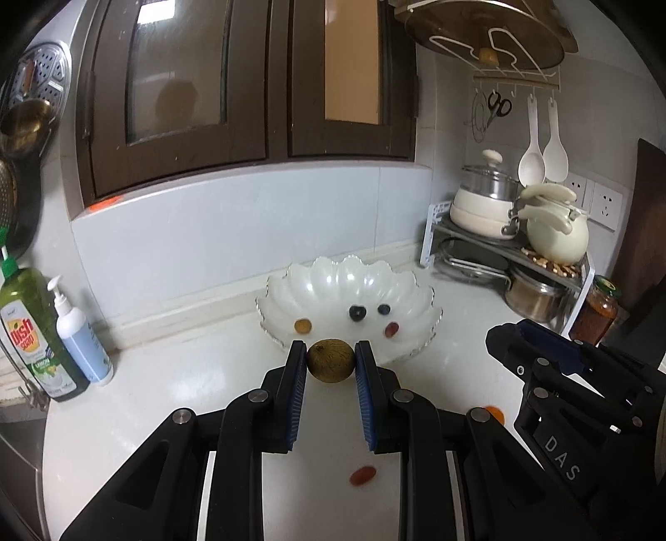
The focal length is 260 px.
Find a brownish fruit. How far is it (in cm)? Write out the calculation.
Location: (331, 360)
Edge pixels: (329, 338), (331, 383)
Size in the image = sqrt((331 - 329)^2 + (383 - 338)^2) = 45 px
Real size ≈ 2.1 cm
Depth = focal length * real size / size in the image = 260 * 2.1 / 45 = 12.1 cm
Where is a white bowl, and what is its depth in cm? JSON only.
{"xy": [416, 299], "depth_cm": 42.5}
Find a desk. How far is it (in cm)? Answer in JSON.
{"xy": [167, 387], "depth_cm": 30.1}
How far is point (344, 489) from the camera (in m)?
0.202
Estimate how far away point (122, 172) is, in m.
0.300
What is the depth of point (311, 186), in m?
0.440
